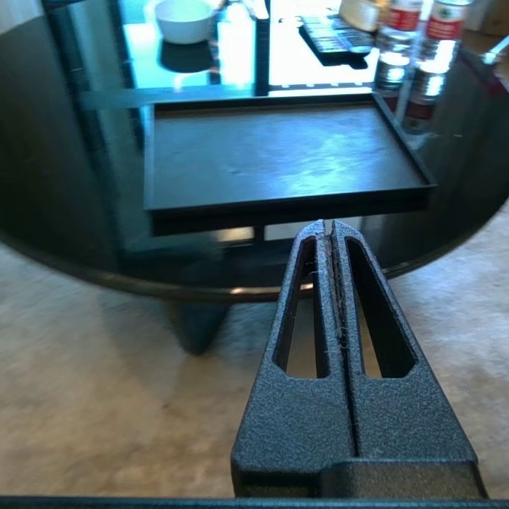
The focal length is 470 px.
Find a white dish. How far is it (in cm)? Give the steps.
Position in the image: (183, 25)
Edges: (157, 22), (211, 22)
Apparent span = 211 − 157 = 54 px
True span ≈ 9.8 cm
Distance from the camera = focal length × true span / apparent span = 470 × 9.8 / 54 = 85.3 cm
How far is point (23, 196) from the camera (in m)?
0.56
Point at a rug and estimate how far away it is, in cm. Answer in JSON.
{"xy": [22, 387], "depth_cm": 85.9}
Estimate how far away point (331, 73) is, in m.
0.83
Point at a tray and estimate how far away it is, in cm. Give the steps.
Position in the image: (261, 161)
Edges: (145, 170), (407, 146)
Apparent span = √((407 − 145)² + (170 − 146)²) = 263 px
True span ≈ 36.0 cm
Distance from the camera = focal length × true span / apparent span = 470 × 36.0 / 263 = 64.3 cm
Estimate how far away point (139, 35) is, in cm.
89.5
